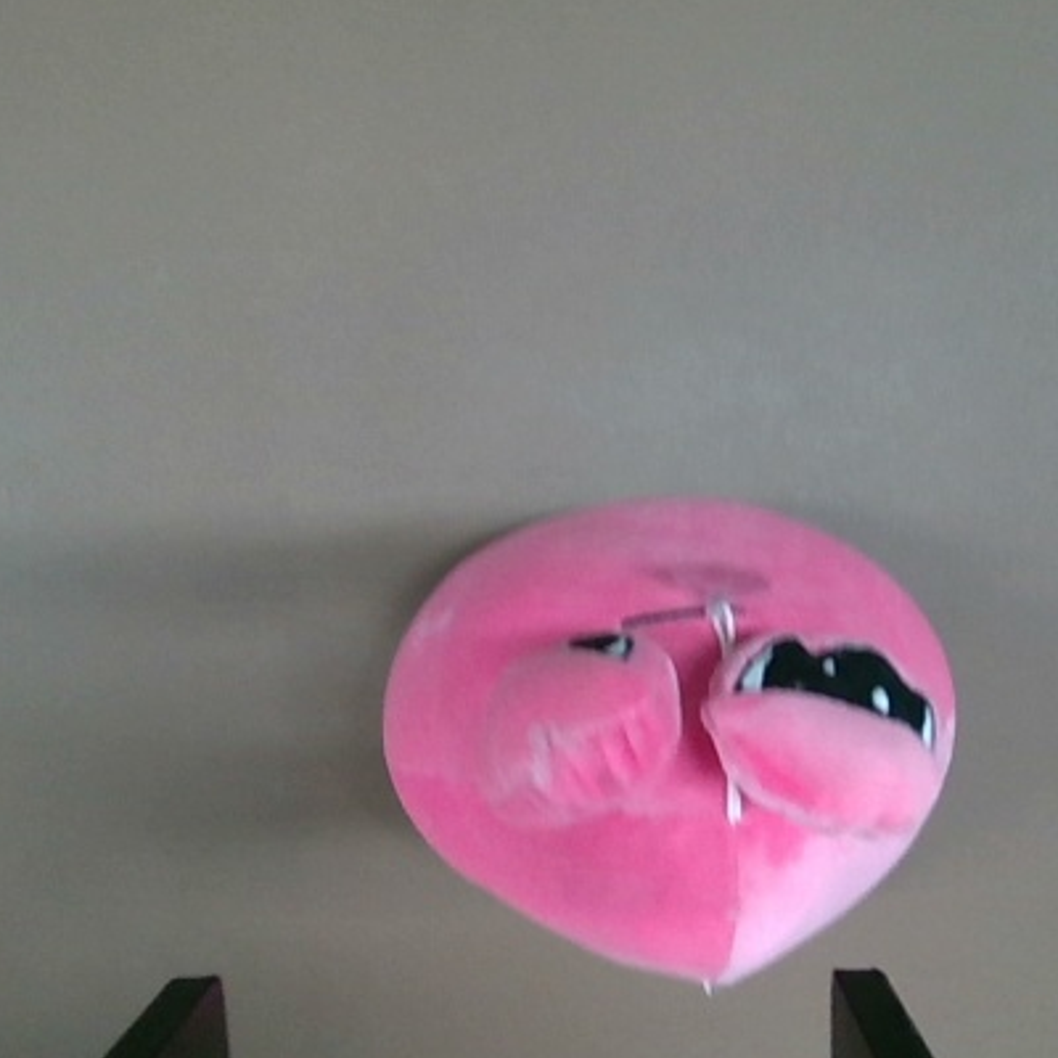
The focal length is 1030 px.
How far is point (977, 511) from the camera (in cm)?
40.5
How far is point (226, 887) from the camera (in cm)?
41.9
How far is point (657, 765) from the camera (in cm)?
23.1
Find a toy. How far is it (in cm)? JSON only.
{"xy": [673, 712], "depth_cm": 23.6}
